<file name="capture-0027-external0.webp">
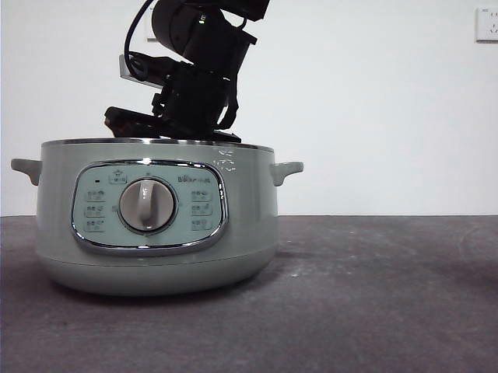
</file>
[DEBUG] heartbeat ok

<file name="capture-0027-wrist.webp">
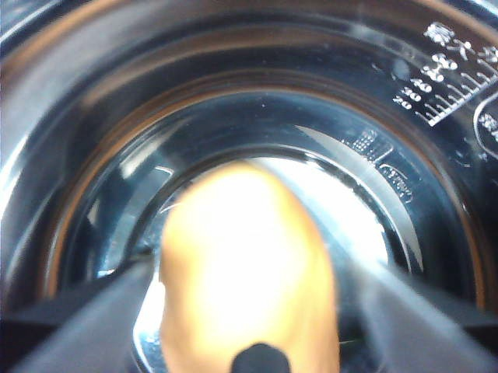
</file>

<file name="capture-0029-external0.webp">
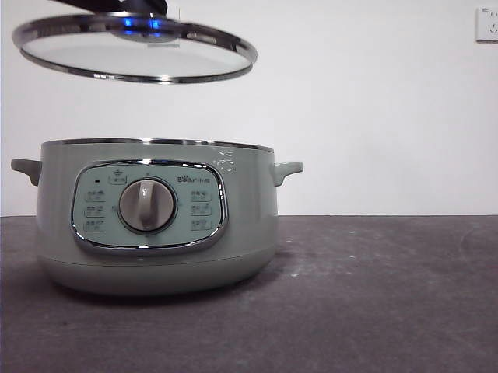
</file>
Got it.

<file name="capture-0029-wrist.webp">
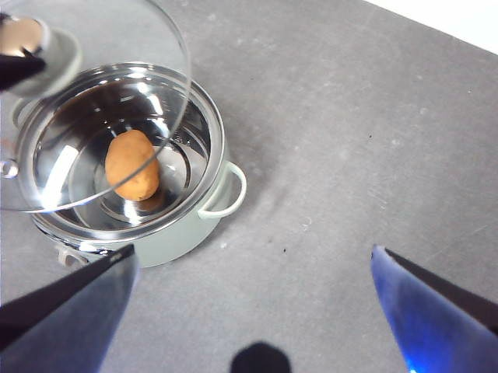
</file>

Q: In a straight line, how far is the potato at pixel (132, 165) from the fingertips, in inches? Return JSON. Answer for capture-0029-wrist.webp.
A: {"result_in": 12.8}
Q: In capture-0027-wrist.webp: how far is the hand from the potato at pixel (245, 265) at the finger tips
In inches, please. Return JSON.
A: {"result_in": 1.4}
